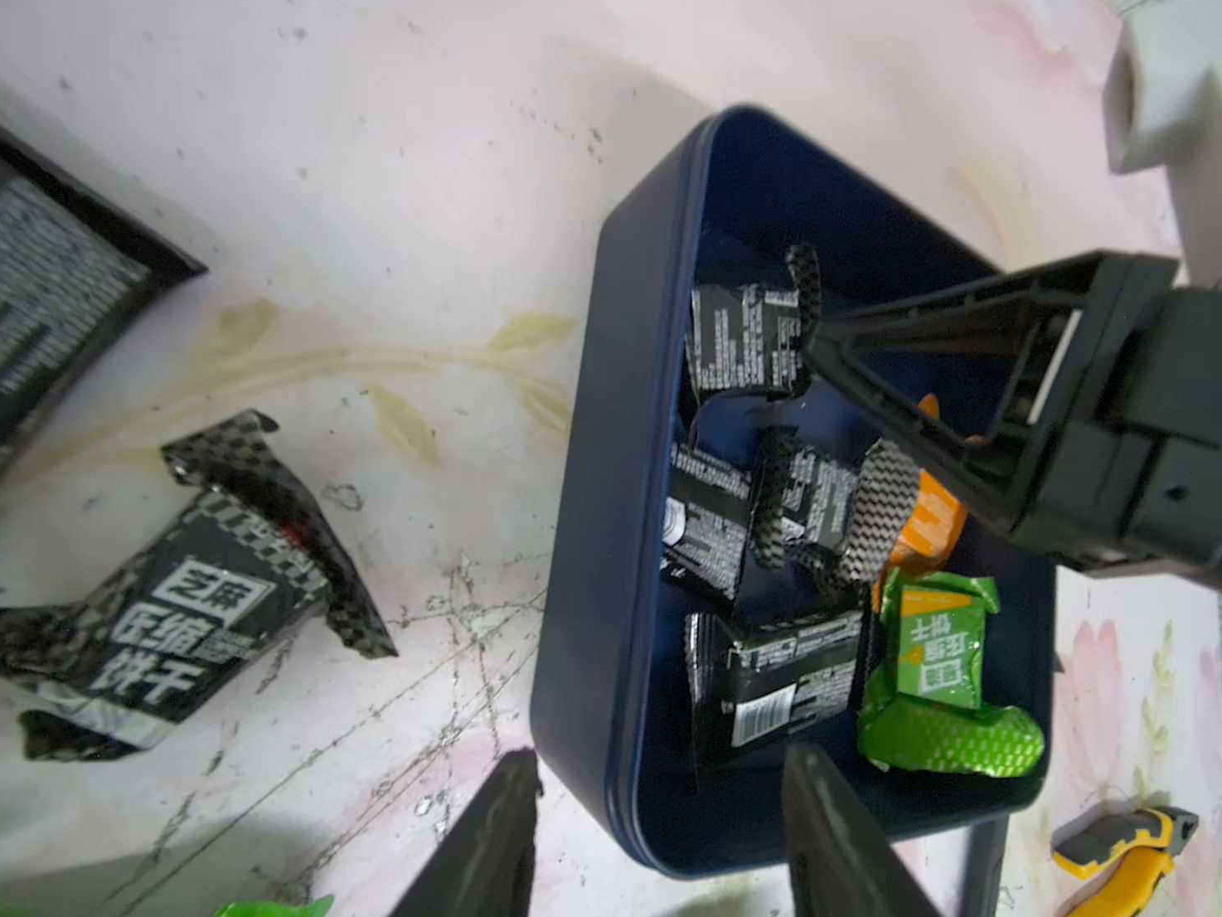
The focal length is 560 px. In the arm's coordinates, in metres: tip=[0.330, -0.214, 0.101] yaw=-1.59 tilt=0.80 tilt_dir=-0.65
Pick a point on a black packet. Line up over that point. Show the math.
Black packet: at (741, 347)
Spot straight below the gripper: (514, 685)
Error right in the image ≈ 0.060 m
Error up in the image ≈ 0.097 m
Image right, in the arm's axes = (cos(yaw), sin(yaw)) = (cos(-1.59), sin(-1.59)) = (-0.019, -1.000)
Image up, in the arm's axes = (-sin(yaw), cos(yaw)) = (1.000, -0.019)
Move = error right * image right + error up * image up = 0.060 * (-0.019, -1.000) + 0.097 * (1.000, -0.019) = (0.096, -0.062) m
New position = tip + move = (0.330, -0.214) + (0.096, -0.062) = (0.426, -0.276) m
Length of the move = sqrt(0.096^2 + (-0.062)^2) = 0.114 m
Lined up before moving (within 0.02 m)? 0.114 >= 0.02, so no
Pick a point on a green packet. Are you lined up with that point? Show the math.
Green packet: at (940, 671)
Spot straight below the gripper: (514, 685)
Error right in the image ≈ 0.164 m
Error up in the image ≈ -0.008 m, after correcting for the viewing angle (in raw pixels, the point is above the landing spot)
Image right, in the arm's axes = (cos(yaw), sin(yaw)) = (cos(-1.59), sin(-1.59)) = (-0.019, -1.000)
Image up, in the arm's axes = (-sin(yaw), cos(yaw)) = (1.000, -0.019)
Move = error right * image right + error up * image up = 0.164 * (-0.019, -1.000) + (-0.008) * (1.000, -0.019) = (-0.011, -0.164) m
New position = tip + move = (0.330, -0.214) + (-0.011, -0.164) = (0.319, -0.378) m
Length of the move = sqrt((-0.011)^2 + (-0.164)^2) = 0.164 m
Lined up (within 0.02 m)? 0.164 >= 0.02, so no
